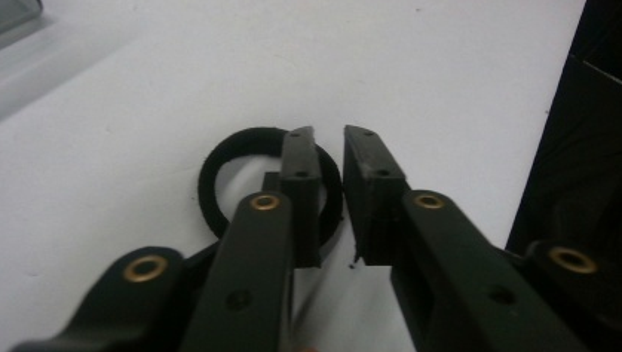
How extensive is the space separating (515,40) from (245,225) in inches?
6.88

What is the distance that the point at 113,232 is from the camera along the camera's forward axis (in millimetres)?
94

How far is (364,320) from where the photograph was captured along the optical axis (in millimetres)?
95

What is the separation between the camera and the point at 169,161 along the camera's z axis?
10.6 centimetres

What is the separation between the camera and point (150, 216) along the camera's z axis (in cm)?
9.8

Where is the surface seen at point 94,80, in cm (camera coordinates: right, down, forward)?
(-7.9, -3.4, 11.6)

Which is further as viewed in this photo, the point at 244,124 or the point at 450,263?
the point at 244,124

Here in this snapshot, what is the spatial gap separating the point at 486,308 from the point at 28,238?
113 millimetres

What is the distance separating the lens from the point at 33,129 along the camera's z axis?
104 millimetres

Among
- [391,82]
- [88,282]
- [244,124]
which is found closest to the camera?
[88,282]

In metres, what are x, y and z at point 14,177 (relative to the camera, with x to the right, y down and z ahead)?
(-0.090, 0.000, 0.097)

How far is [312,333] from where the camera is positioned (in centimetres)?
9.2

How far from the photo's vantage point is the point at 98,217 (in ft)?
0.312

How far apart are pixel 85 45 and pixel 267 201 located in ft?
0.359

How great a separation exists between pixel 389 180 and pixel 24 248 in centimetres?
10.0

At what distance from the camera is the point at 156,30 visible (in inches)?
5.17

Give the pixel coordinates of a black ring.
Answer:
(220, 171)

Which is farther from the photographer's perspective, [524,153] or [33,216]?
[524,153]
